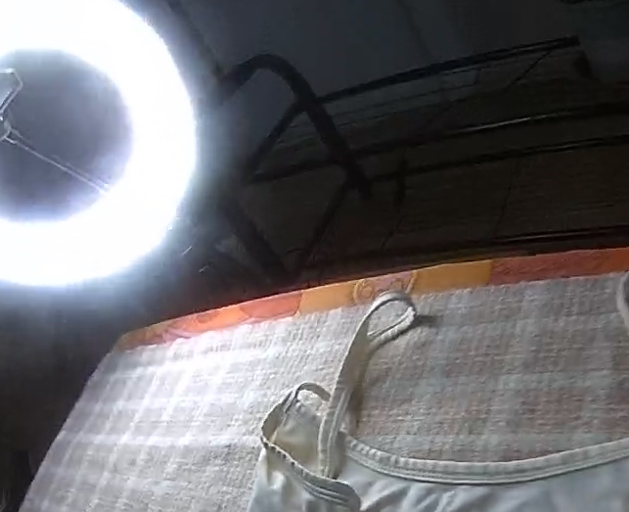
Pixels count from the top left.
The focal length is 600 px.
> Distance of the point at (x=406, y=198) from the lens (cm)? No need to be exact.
It's about 108 centimetres away.
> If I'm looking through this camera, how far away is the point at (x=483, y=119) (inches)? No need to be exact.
The point at (x=483, y=119) sits about 29 inches away.
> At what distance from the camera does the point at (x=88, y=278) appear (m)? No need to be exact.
Roughly 0.53 metres from the viewpoint.
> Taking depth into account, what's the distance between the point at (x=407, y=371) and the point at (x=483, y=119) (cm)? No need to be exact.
I'd say 49 centimetres.
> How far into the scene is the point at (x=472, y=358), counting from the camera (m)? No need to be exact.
The depth is 0.33 metres.
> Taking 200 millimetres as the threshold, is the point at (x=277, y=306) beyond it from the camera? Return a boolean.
true
